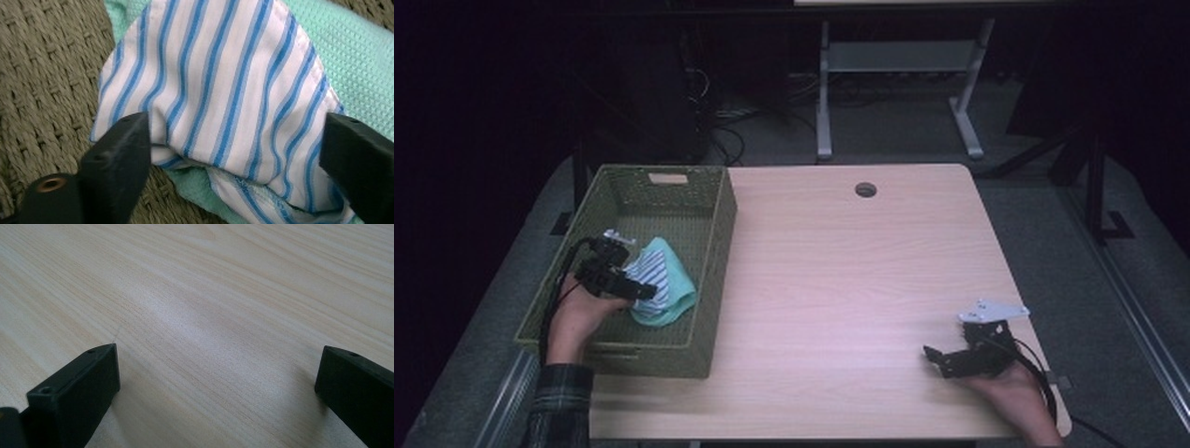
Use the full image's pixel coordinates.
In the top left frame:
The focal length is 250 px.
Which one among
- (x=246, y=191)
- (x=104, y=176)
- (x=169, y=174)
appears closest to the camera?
(x=104, y=176)

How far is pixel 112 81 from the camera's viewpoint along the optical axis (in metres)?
0.104

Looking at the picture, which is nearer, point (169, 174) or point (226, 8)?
point (226, 8)

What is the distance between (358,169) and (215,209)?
71 mm

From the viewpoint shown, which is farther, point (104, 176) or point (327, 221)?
point (327, 221)

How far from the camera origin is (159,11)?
0.112m

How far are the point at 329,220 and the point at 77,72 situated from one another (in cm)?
14.4

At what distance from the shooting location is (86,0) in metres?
0.157

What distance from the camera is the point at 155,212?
5.34 inches

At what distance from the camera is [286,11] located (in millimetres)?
102

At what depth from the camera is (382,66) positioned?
10.6cm

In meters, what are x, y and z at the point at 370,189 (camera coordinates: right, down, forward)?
(0.048, 0.021, 0.067)

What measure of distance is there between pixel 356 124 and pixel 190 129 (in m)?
0.063

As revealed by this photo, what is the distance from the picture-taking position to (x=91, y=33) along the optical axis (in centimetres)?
15.2

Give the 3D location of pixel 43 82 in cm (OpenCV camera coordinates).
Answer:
(-8.6, -1.7, 14.8)

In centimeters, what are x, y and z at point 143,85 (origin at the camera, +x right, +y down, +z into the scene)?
(-2.3, -1.2, 11.3)

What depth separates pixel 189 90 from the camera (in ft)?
0.366

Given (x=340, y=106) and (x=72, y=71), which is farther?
(x=72, y=71)

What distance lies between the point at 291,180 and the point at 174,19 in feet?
0.278

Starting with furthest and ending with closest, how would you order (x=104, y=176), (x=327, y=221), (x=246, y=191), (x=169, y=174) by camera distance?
(x=169, y=174)
(x=246, y=191)
(x=327, y=221)
(x=104, y=176)

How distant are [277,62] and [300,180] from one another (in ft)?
0.158

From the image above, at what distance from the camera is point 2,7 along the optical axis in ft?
0.518

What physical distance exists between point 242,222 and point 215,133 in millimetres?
48
